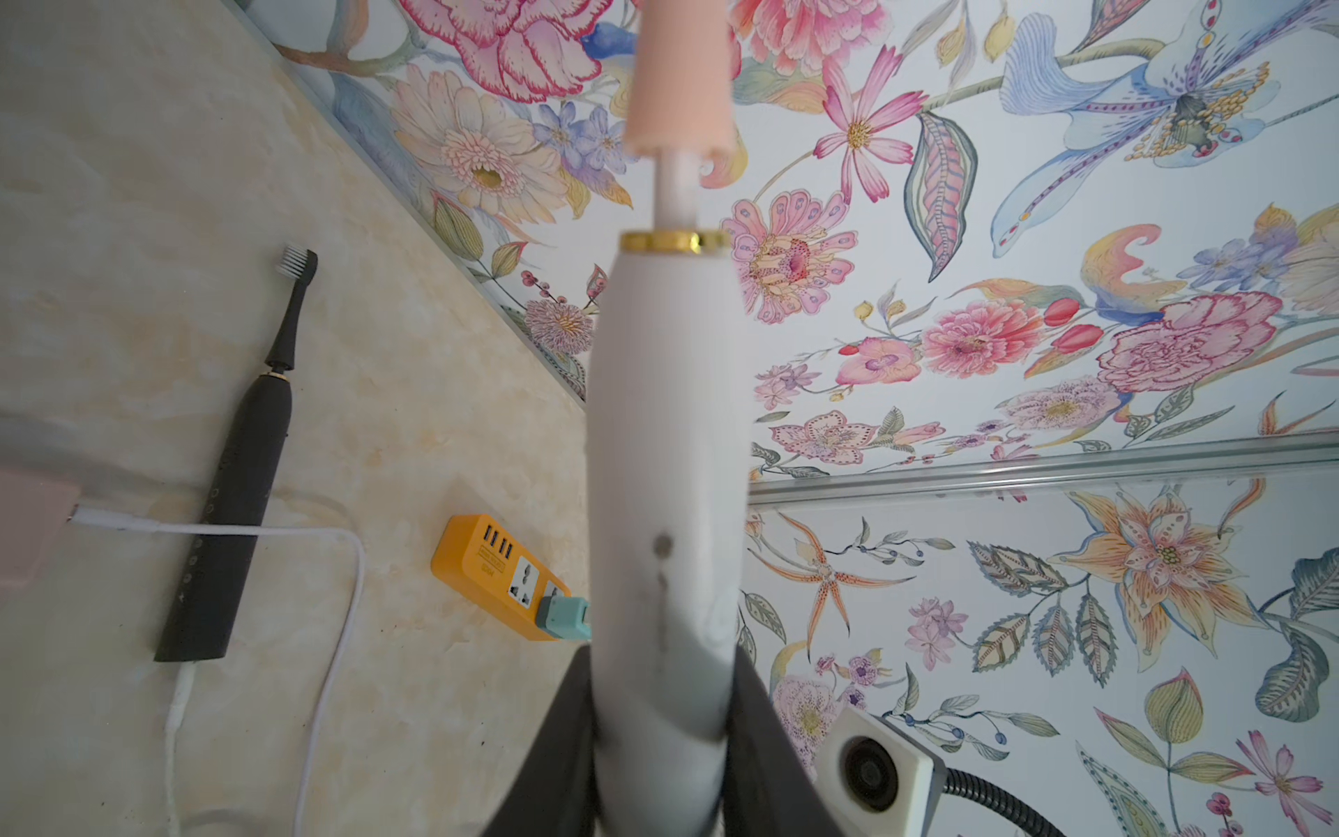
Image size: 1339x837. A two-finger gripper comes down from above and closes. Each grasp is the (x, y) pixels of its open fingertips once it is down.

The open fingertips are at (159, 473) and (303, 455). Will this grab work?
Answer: Yes

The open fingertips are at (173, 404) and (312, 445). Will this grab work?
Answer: Yes

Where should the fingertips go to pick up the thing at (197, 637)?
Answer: [[191, 427], [295, 424]]

